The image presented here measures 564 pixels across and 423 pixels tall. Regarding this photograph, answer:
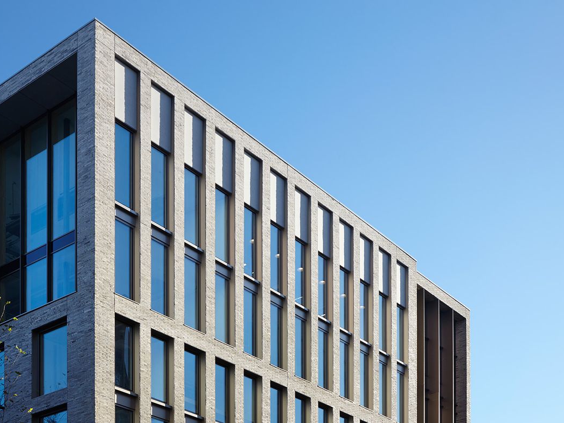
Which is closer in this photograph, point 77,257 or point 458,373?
point 77,257

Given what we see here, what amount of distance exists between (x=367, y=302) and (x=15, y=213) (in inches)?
750

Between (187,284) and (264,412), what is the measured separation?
6.69 meters

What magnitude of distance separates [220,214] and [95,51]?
8.91 m

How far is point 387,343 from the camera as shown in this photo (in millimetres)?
53205

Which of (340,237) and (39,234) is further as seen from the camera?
(340,237)

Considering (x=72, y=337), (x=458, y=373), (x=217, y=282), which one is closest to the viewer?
(x=72, y=337)

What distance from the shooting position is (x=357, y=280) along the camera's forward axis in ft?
168

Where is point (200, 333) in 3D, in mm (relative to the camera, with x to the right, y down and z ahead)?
(-3070, 4585, 39511)

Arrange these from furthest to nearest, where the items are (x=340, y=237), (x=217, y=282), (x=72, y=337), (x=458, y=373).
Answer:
(x=458, y=373) → (x=340, y=237) → (x=217, y=282) → (x=72, y=337)

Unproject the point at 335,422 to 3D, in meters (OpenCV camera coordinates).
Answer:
(2.41, 9.46, 47.34)

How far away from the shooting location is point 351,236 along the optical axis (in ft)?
169

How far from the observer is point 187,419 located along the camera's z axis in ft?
127

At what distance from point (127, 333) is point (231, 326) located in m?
6.30

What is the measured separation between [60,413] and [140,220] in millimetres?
7299

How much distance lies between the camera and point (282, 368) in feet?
146

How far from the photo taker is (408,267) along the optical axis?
186ft

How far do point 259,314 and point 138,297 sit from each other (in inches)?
318

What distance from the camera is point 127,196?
37807 millimetres

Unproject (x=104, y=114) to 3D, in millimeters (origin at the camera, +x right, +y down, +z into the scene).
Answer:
(-6249, -3409, 36981)

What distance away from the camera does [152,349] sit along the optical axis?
37.5 metres

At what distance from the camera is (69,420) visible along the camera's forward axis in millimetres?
34342

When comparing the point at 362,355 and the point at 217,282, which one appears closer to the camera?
the point at 217,282
